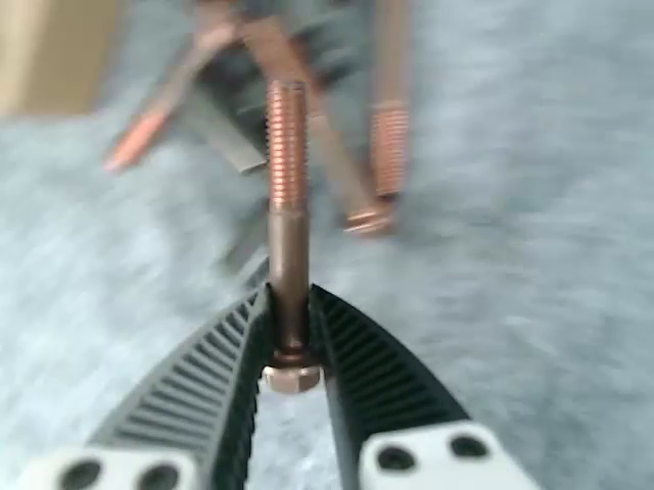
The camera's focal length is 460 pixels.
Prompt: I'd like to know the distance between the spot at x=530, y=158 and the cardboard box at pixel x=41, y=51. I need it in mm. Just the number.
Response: 149

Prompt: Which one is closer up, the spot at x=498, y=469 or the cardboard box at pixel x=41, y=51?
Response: spot at x=498, y=469

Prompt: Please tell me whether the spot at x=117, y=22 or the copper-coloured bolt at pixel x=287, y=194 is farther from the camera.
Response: spot at x=117, y=22

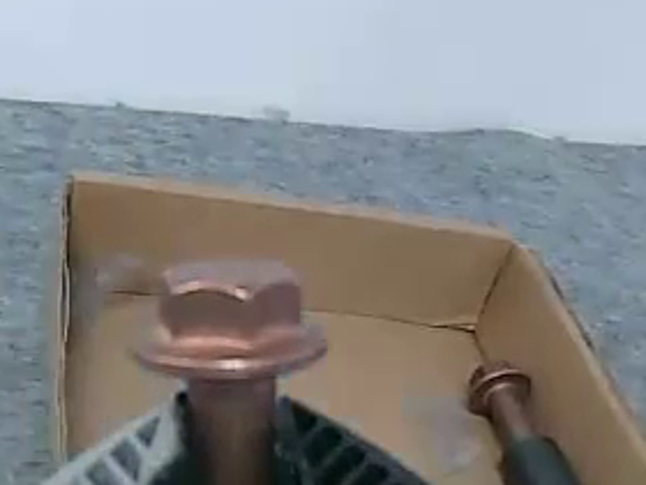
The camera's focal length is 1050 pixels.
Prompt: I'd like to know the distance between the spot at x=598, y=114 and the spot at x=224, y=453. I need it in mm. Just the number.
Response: 616

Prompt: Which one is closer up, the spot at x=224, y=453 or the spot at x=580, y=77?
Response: spot at x=224, y=453

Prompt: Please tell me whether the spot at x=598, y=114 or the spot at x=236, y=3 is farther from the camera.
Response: spot at x=598, y=114

